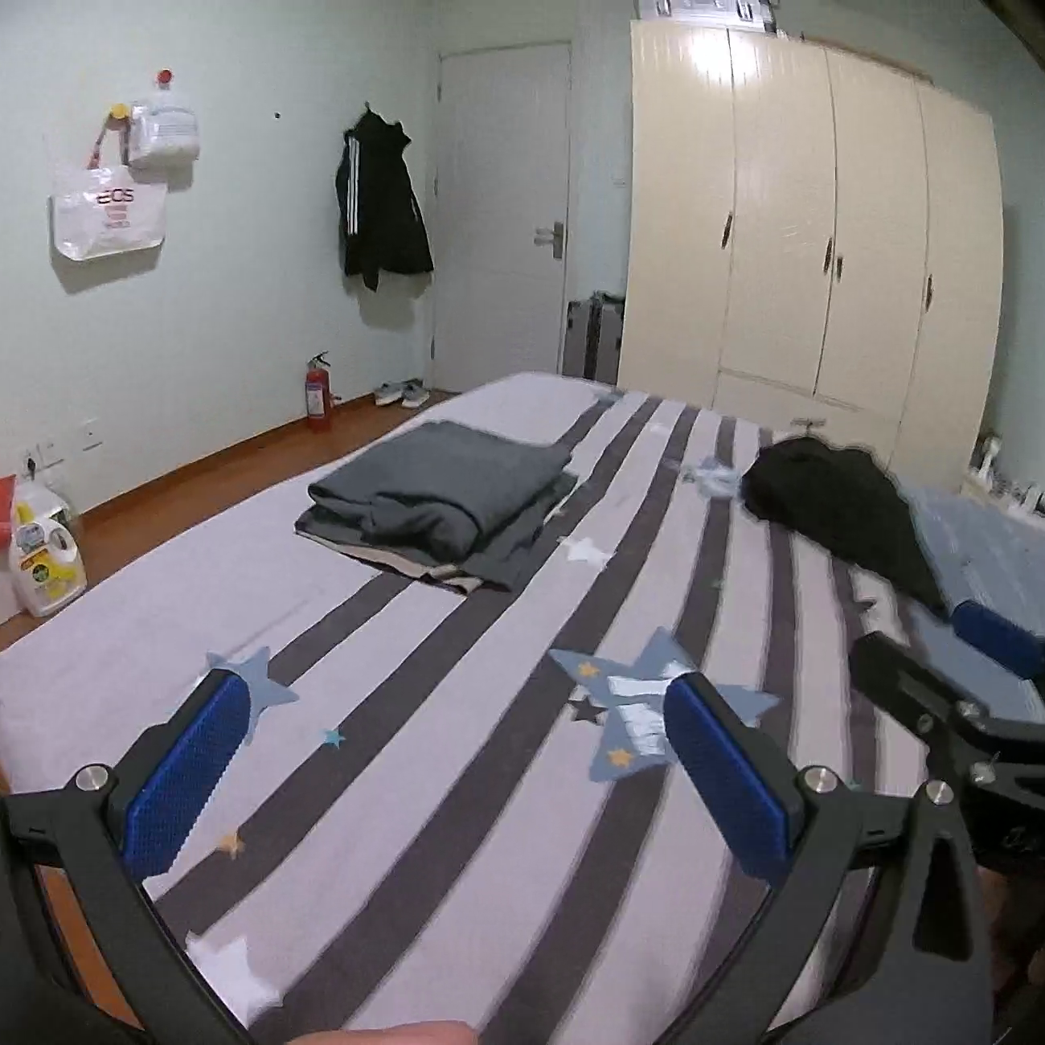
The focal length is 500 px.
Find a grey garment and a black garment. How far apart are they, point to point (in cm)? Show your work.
Grey garment: at (438, 495), depth: about 54.7 cm
Black garment: at (384, 234), depth: about 209.7 cm
Gap in the image plane: about 142.0 cm
Depth gap = 209.7 - 54.7 = 155.0 cm
Distance = sqrt(gap in the image plane^2 + depth gap^2) = sqrt(142.0^2 + 155.0^2) = 210.2 cm
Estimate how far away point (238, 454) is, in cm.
197.0
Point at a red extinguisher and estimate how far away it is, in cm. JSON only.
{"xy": [317, 371], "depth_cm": 216.4}
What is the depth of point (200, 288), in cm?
155.3
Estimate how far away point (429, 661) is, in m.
0.42
